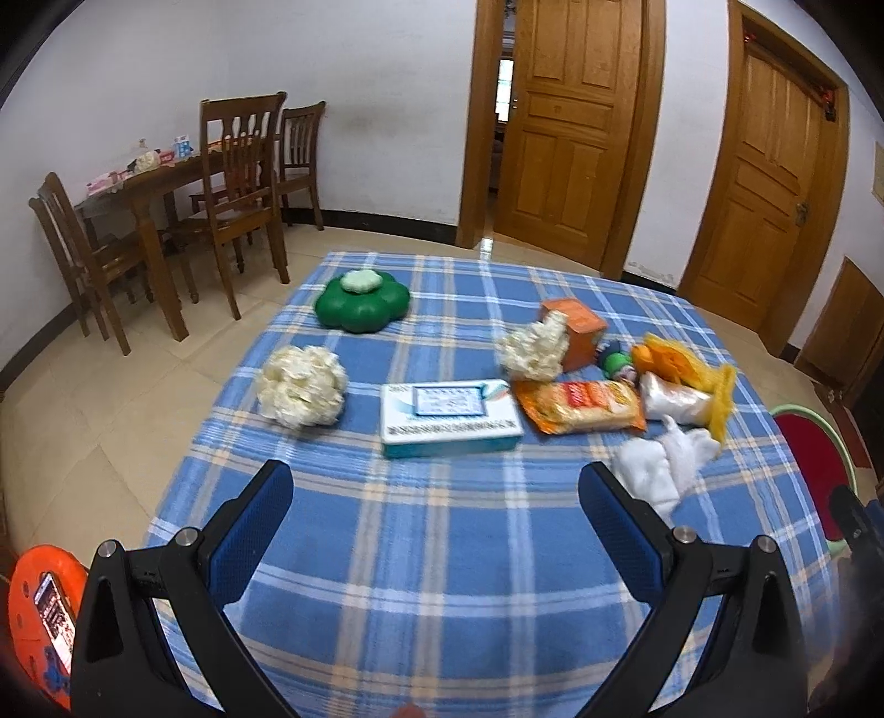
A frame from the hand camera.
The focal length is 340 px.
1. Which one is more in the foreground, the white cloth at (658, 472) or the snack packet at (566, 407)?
white cloth
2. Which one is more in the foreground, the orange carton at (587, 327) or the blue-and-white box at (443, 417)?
blue-and-white box
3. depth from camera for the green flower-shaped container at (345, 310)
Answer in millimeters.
302
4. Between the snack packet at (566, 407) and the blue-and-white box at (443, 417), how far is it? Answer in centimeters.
8.9
